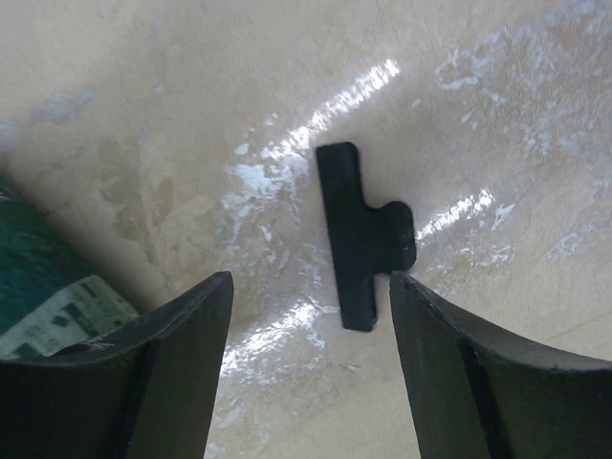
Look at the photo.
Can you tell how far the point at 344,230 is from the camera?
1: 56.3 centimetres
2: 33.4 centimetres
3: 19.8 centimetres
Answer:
3
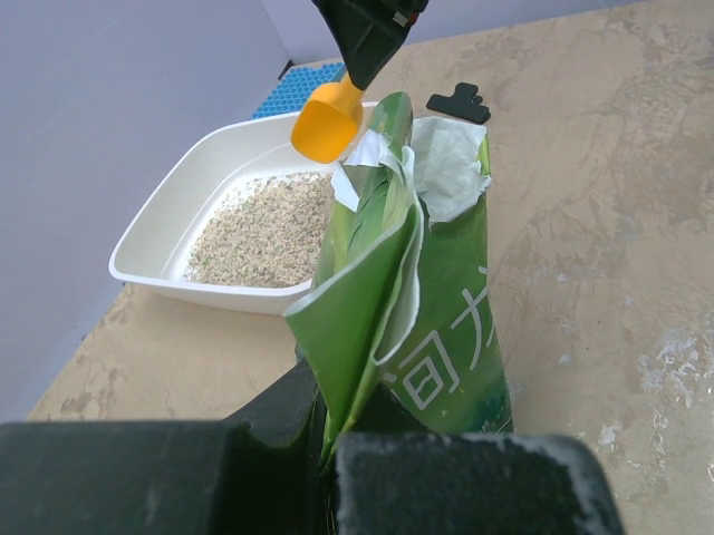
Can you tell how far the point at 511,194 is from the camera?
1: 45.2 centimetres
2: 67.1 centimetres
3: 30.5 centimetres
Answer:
1
